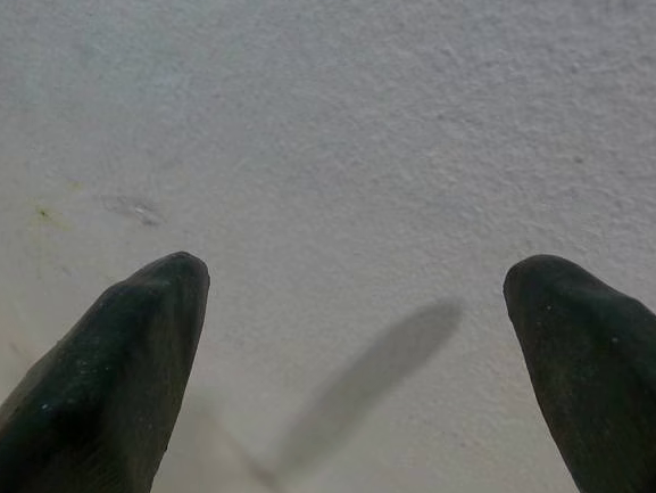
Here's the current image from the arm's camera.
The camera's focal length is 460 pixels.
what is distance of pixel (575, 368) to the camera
Around 7.7 cm.
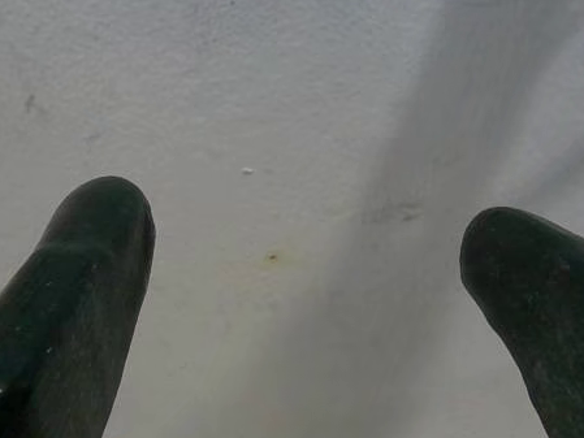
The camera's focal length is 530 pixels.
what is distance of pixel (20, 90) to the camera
Around 23.2 cm.
